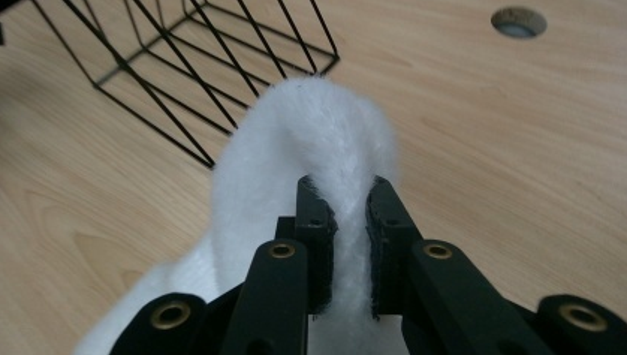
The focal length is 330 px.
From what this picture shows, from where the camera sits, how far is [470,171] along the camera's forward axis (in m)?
0.240

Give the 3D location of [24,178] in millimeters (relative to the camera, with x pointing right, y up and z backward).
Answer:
(-250, -1, -280)

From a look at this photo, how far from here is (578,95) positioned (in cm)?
26.4

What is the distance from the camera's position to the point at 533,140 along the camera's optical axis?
248 millimetres

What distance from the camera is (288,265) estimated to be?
2.57 inches

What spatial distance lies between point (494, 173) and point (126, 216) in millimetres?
280

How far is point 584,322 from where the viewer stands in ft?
0.174

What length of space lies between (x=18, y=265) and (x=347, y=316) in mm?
274

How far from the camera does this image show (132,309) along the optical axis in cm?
20.6

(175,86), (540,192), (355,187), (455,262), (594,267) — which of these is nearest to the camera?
(455,262)

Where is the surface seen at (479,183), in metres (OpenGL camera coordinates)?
(0.120, -0.004, -0.235)

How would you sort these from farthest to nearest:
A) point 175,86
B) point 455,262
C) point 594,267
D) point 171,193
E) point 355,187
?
point 175,86
point 171,193
point 594,267
point 355,187
point 455,262

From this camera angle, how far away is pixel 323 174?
10.4 cm

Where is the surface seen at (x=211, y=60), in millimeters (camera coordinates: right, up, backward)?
(-104, 119, -331)

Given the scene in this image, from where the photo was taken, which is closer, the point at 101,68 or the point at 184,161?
the point at 184,161

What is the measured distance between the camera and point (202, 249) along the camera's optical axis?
222mm

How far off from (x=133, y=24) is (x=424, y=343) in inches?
16.34

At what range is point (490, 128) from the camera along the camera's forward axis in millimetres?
257

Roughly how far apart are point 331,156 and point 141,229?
19.8 cm

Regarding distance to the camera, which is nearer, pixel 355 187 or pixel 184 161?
pixel 355 187

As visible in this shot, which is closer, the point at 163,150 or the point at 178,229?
the point at 178,229

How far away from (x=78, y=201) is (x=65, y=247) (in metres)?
0.039

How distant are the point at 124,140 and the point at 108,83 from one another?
86mm
